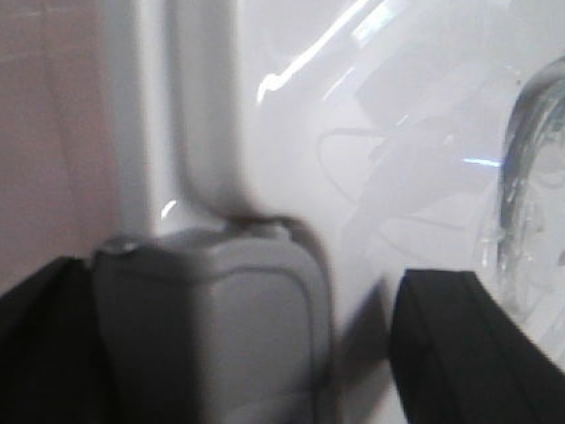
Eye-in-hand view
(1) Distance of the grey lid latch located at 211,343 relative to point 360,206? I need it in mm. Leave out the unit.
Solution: 45
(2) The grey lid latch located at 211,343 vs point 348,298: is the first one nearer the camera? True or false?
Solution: True
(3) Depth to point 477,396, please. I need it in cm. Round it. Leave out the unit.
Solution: 8
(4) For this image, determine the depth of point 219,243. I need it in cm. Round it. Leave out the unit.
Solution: 9
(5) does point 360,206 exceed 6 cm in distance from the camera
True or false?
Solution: True
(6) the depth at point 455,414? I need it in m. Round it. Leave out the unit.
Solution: 0.08
